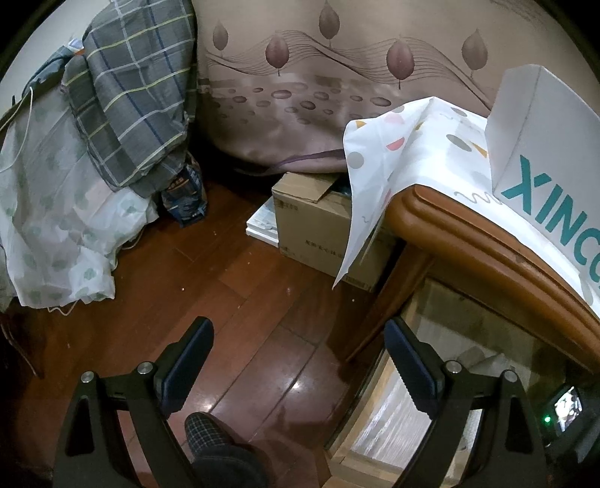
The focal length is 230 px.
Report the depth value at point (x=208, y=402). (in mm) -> Point (x=208, y=402) sits about 437 mm away.
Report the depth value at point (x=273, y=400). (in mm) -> Point (x=273, y=400) sits about 450 mm away.
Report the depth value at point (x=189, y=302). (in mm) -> Point (x=189, y=302) sits about 602 mm away.
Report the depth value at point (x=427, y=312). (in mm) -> Point (x=427, y=312) sits about 301 mm away.
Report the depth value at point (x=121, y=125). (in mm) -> Point (x=121, y=125) sits about 412 mm away.
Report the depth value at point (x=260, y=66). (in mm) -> Point (x=260, y=66) sits about 419 mm away.
